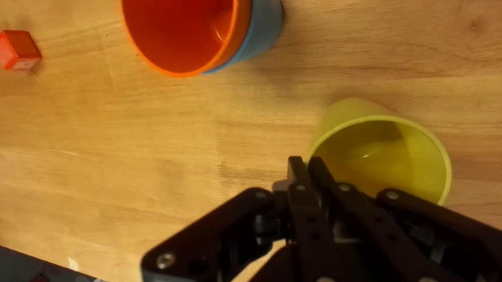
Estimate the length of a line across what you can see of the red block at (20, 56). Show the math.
Physical size ≈ 4.8 cm
Endpoints: (20, 31), (20, 70)
Apparent size = 70 - 31 = 39 px
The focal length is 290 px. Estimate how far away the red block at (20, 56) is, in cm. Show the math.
Depth = focal length × physical size / apparent size = 290 × 4.8 / 39 = 35.7 cm
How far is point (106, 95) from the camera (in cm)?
34.3
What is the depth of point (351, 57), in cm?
22.3
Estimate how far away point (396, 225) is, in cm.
9.5
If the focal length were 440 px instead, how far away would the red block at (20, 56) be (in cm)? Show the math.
Depth = focal length × physical size / apparent size = 440 × 4.8 / 39 = 54.2 cm
